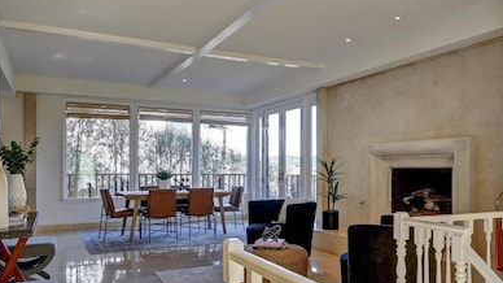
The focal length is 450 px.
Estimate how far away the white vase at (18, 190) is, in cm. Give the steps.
Edge pixels: (17, 173), (18, 212)
True span ~ 31.3 cm
Span in pixels = sqrt((18 - 17)**2 + (212 - 173)**2) = 39 px
Depth = focal length * true span / span in pixels = 450 * 31.3 / 39 = 361.2 cm
